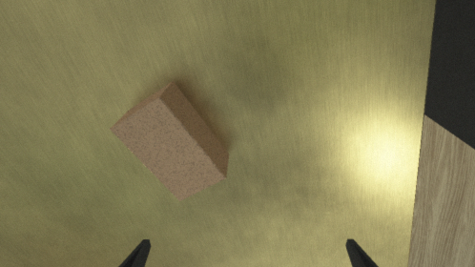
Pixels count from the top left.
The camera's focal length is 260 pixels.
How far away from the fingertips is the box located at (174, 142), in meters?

Something like 0.095 meters.

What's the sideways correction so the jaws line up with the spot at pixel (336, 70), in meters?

Roughly 0.069 meters to the right.

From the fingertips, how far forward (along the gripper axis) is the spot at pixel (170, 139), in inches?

Looks like 3.0 inches.

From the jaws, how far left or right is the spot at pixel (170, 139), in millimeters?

Should be 57 millimeters to the left.

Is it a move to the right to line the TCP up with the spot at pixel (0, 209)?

no

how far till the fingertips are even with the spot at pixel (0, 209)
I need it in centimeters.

About 11.6 centimeters along the axis.

